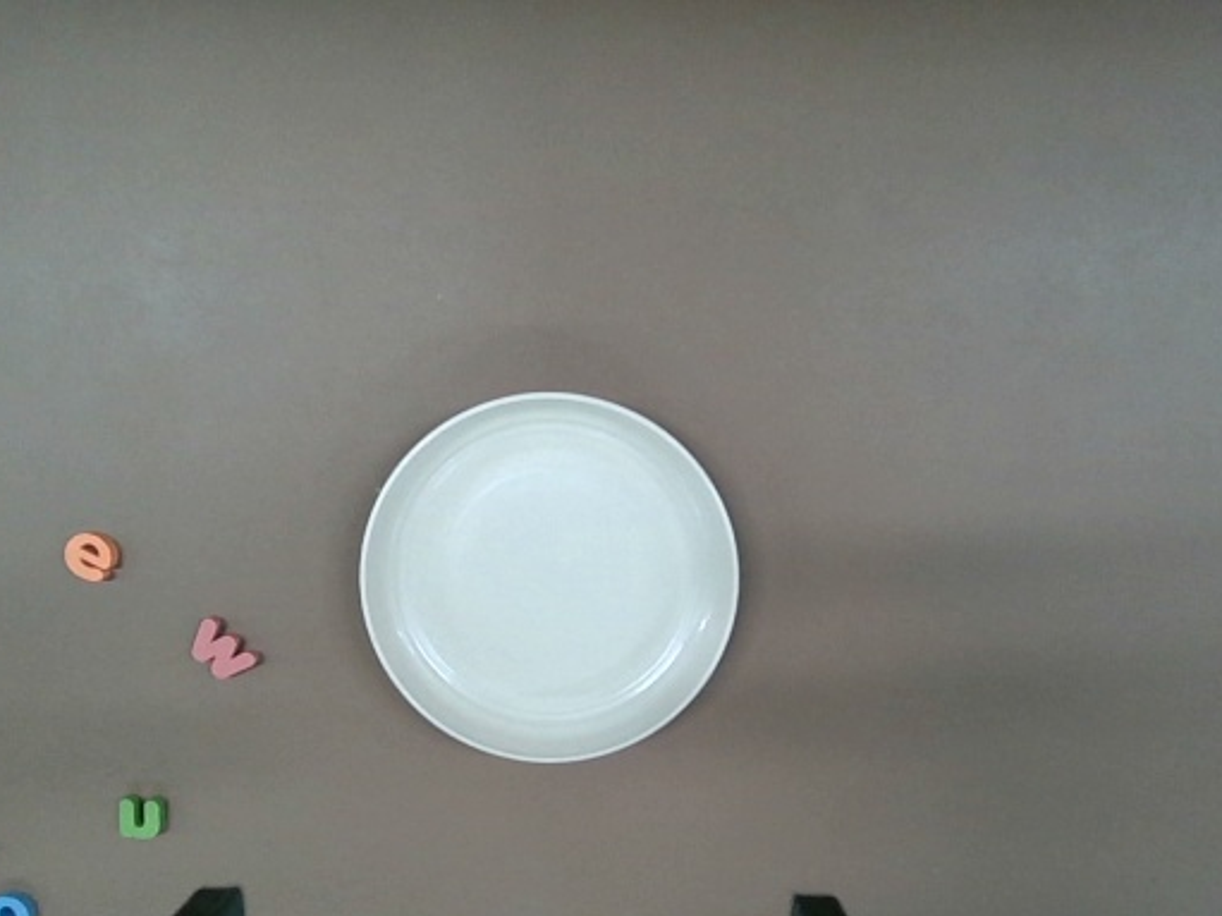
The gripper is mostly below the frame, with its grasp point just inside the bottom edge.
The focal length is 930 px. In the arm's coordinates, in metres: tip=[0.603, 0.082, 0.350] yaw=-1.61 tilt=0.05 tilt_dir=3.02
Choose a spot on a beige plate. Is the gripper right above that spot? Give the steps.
Beige plate: pixel (546, 575)
Where the gripper would land: (563, 580)
Gap right in the picture: about -0.009 m
Gap up in the picture: about 0.003 m
Picture right, in the arm's axes = (cos(yaw), sin(yaw)) = (cos(-1.61), sin(-1.61)) = (-0.039, -0.999)
Picture up, in the arm's axes = (-sin(yaw), cos(yaw)) = (0.999, -0.039)
Move = gap right * picture right + gap up * picture up = -0.009 * (-0.039, -0.999) + 0.003 * (0.999, -0.039) = (0.003, 0.009) m
Goal = tip + move = (0.603, 0.082) + (0.003, 0.009) = (0.606, 0.091) m
Distance to move = sqrt(0.003^2 + 0.009^2) = 0.009 m
Lined up (within 0.02 m)? 0.009 < 0.02, so yes
